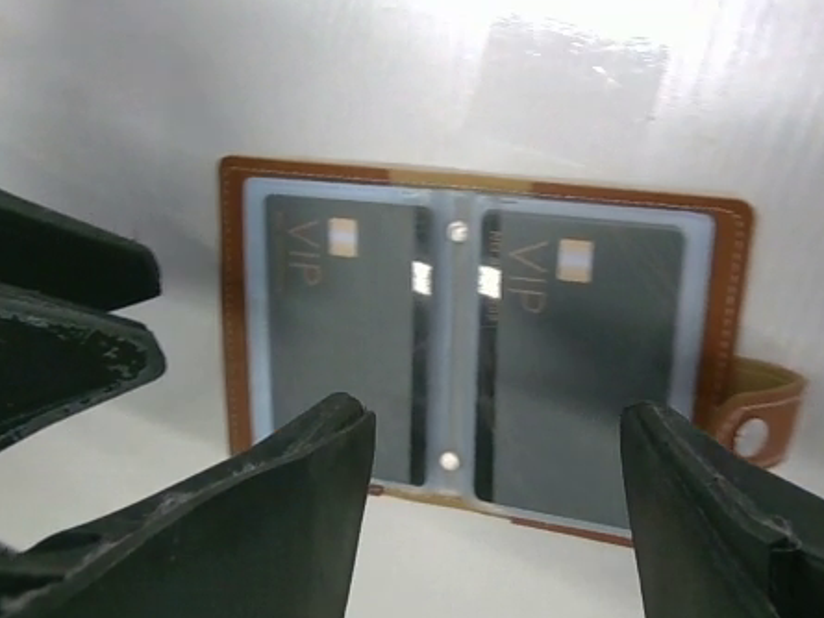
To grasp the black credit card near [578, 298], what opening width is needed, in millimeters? 53 mm.
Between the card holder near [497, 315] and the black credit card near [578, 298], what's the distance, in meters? 0.023 m.
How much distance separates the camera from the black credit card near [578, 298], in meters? 0.198 m.
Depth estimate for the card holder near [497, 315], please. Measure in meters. 0.204 m.
